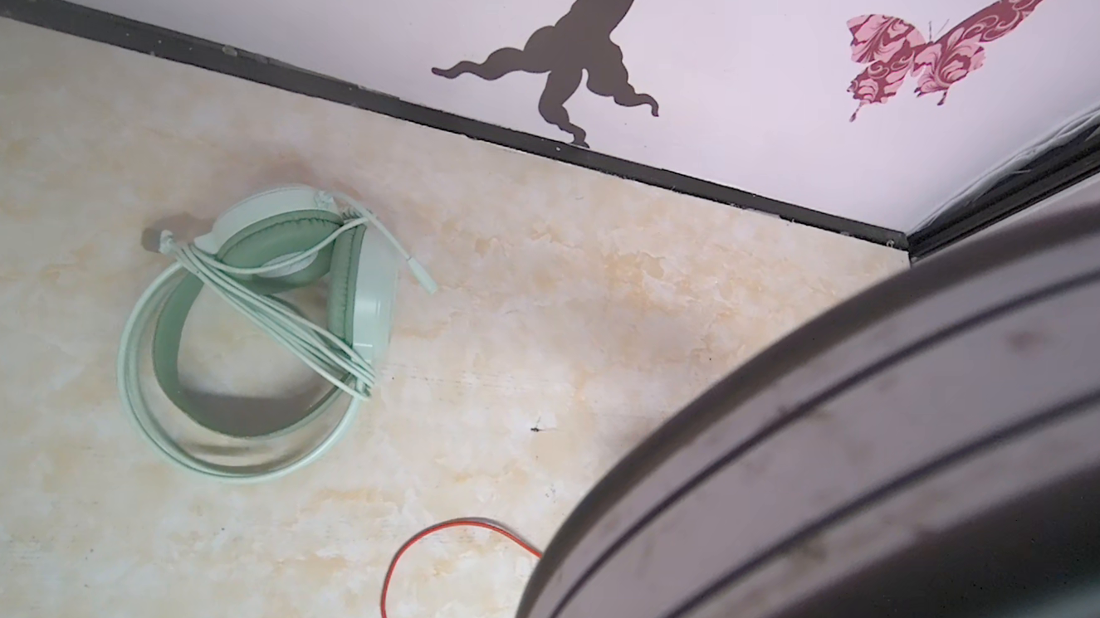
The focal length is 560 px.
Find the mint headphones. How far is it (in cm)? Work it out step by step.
Pixel: (288, 238)
Opposite edges: (165, 270), (368, 396)
Apparent size = sqrt((368 - 165)^2 + (396 - 270)^2) = 239 px
True size ≈ 17.3 cm
Depth = focal length * true size / apparent size = 560 * 17.3 / 239 = 40.5 cm
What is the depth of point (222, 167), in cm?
49.7
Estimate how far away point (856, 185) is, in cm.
74.5
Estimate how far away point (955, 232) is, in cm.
78.4
